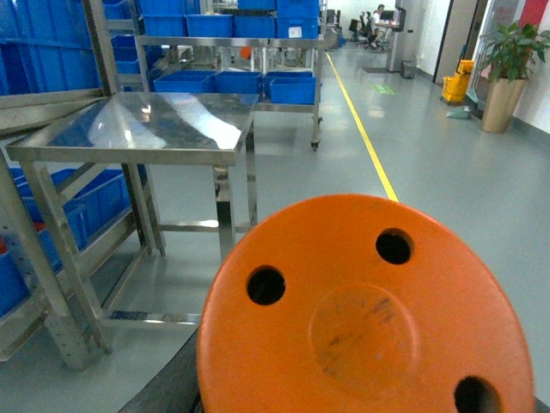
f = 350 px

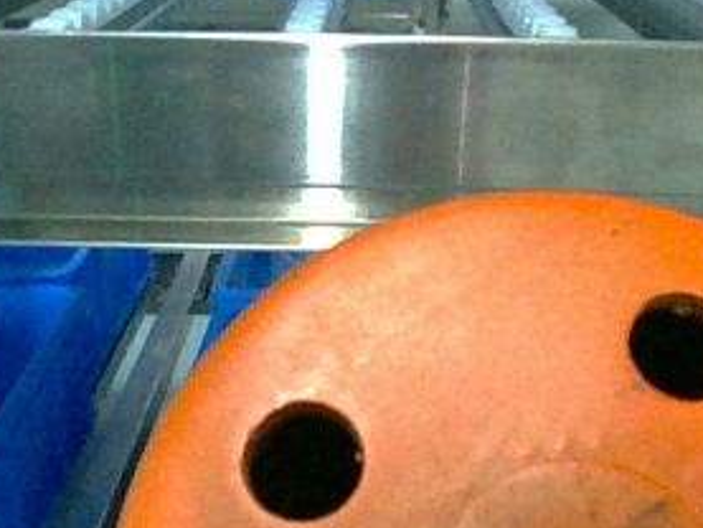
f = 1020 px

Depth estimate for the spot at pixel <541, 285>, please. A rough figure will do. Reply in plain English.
Roughly 8 cm.
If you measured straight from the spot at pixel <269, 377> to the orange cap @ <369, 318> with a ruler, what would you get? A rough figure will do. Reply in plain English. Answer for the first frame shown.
The distance is about 2 cm.
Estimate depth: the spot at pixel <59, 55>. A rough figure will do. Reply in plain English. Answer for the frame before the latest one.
It's roughly 110 cm from the lens.
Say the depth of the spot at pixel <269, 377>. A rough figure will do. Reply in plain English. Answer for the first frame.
7 cm, roughly.
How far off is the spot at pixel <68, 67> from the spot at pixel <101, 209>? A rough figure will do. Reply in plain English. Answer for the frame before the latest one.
Somewhere around 55 cm.
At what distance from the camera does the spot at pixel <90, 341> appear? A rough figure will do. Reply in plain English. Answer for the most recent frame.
115 cm or so.
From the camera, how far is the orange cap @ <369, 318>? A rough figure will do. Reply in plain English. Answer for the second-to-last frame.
Its depth is about 7 cm.
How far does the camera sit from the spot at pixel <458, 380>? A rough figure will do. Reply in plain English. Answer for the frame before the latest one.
I'd say 6 cm.
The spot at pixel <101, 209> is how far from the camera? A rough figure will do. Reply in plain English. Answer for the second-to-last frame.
Around 143 cm.
